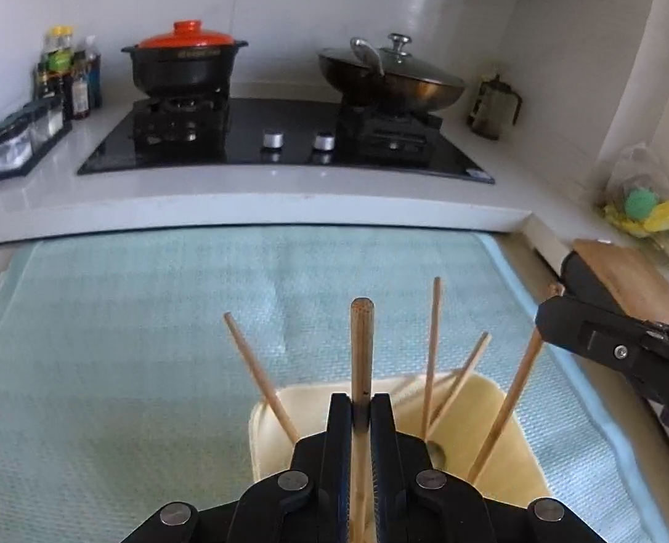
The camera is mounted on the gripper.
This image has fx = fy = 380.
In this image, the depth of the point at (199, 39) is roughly 0.57 m.
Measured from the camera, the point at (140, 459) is 0.27 m away.
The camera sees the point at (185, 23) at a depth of 0.58 m.
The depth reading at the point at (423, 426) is 0.23 m.
